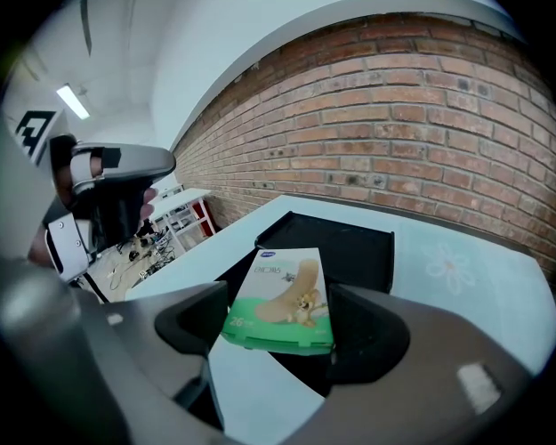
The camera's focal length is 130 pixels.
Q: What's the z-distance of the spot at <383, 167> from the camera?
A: 35.1 centimetres
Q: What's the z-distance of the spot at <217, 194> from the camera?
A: 134.7 centimetres
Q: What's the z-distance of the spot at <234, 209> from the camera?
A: 123.2 centimetres
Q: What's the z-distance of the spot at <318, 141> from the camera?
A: 45.7 centimetres
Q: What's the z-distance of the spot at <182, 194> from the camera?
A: 134.7 centimetres
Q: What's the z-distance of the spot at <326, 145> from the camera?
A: 44.5 centimetres
